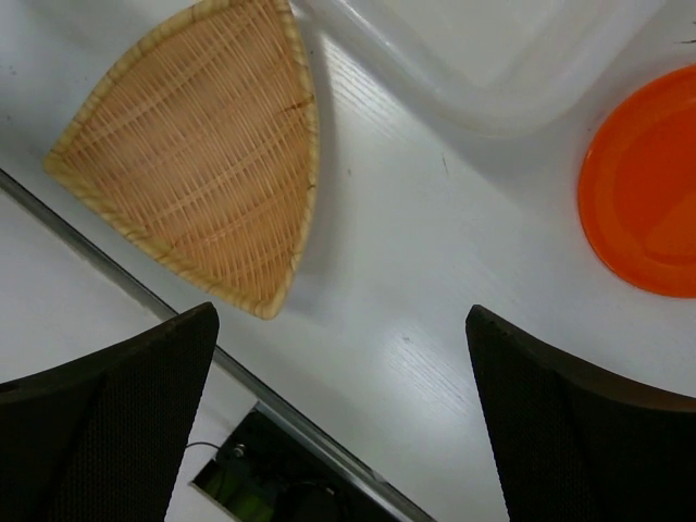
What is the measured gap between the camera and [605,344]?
0.319 meters

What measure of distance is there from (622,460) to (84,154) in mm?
390

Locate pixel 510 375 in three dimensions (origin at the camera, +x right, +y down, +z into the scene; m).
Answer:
(0.038, 0.029, 0.106)

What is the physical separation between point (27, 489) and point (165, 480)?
48 millimetres

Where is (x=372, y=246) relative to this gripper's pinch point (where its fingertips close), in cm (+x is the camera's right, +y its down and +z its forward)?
(1.7, -2.8, 18.7)

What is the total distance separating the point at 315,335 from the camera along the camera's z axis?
0.363 m

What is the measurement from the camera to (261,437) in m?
0.388

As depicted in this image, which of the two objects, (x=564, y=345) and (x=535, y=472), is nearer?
(x=535, y=472)

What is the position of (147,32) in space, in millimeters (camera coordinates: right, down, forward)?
(-166, -178, 332)

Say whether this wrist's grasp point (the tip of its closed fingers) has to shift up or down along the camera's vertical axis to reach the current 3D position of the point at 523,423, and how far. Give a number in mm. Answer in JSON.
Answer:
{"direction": "down", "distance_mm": 19}

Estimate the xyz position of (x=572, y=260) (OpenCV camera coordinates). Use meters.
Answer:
(0.157, 0.002, 0.311)

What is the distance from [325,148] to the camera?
0.327 meters

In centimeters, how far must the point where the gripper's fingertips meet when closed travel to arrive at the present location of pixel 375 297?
19.8

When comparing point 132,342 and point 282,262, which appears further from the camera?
point 282,262

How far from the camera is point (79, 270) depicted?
1.262 feet

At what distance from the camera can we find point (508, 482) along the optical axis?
0.108 m

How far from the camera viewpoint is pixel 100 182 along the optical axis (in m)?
0.339

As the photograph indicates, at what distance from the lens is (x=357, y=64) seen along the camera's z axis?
0.309 m

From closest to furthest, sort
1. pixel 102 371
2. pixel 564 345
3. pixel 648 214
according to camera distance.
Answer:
pixel 102 371 → pixel 648 214 → pixel 564 345

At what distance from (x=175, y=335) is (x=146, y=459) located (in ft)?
0.101

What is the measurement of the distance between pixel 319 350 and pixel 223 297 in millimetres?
98

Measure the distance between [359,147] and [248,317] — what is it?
0.172 meters

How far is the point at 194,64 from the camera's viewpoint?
318 millimetres

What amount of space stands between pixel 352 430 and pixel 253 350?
11.2 cm

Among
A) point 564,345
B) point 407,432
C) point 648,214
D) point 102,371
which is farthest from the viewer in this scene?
point 407,432

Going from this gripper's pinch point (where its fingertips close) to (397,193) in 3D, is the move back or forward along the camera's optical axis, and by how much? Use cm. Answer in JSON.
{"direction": "forward", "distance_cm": 17.5}
